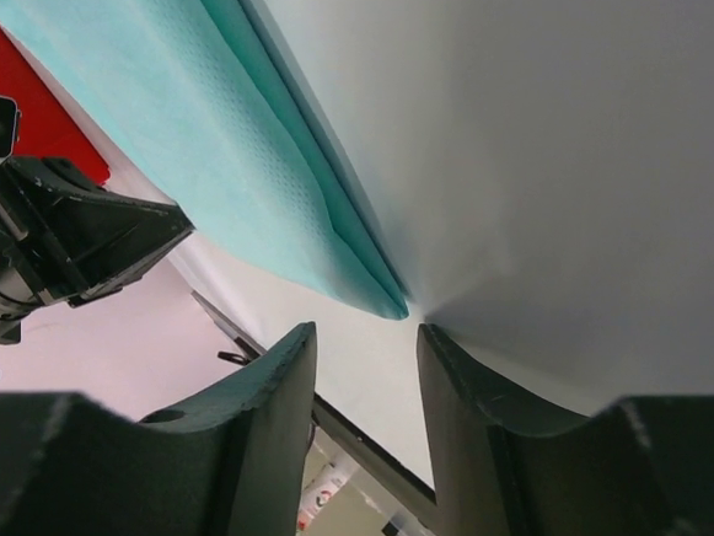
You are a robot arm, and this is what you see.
The distance between the camera and the spot at pixel 49,322 comes out to 77.5 centimeters.
The distance between the camera and the spot at pixel 481,374 comes out to 10.0 centimeters.
Of the spot at pixel 149,221 and the spot at pixel 277,178, the one nearer the lens is the spot at pixel 277,178.
The z-distance from the camera to the spot at pixel 234,17 is 10.8 centimeters.
The spot at pixel 165,341 lies at roughly 89.5 centimeters from the camera.
The camera sees the spot at pixel 6,316 at a depth of 33.8 centimeters.
